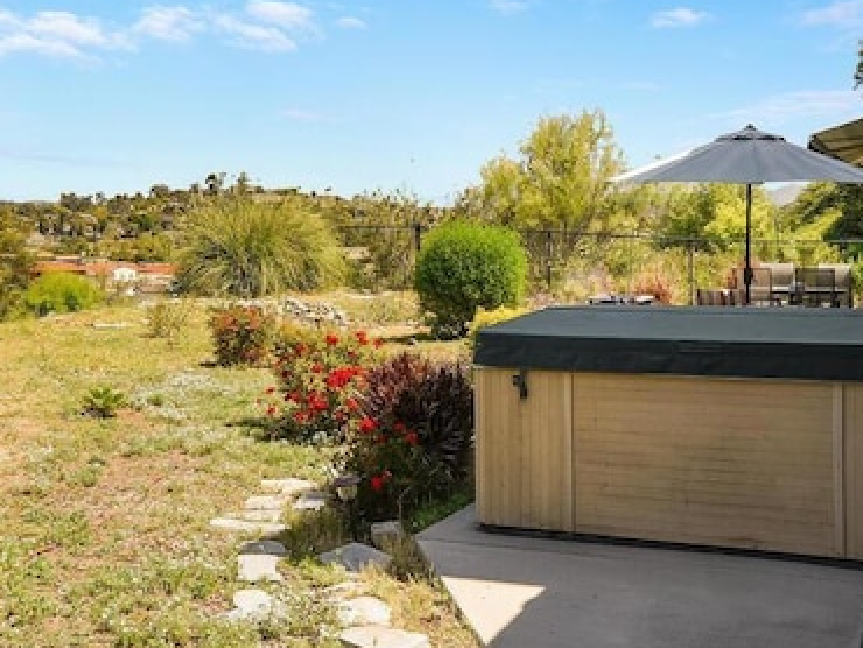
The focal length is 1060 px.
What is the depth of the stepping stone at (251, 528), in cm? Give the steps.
Edges: (209, 522), (284, 530)
Real size ≈ 37.5 cm
Apparent size = sqrt((284 - 209)^2 + (530 - 522)^2) = 75 px
Distance = focal length * real size / apparent size = 1060 * 37.5 / 75 = 530.0 cm
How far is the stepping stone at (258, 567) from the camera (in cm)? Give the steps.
Edges: (236, 568), (278, 568)
Real size ≈ 18.4 cm
Apparent size = 278 - 236 = 42 px
Distance = focal length * real size / apparent size = 1060 * 18.4 / 42 = 464.4 cm
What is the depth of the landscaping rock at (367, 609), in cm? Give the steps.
Edges: (335, 613), (391, 610)
Real size ≈ 21.3 cm
Apparent size = sqrt((391 - 335)^2 + (613 - 610)^2) = 56 px
Distance = focal length * real size / apparent size = 1060 * 21.3 / 56 = 403.2 cm
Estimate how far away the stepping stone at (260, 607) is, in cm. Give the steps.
Edges: (231, 601), (285, 610)
Real size ≈ 21.3 cm
Apparent size = sqrt((285 - 231)^2 + (610 - 601)^2) = 55 px
Distance = focal length * real size / apparent size = 1060 * 21.3 / 55 = 410.5 cm
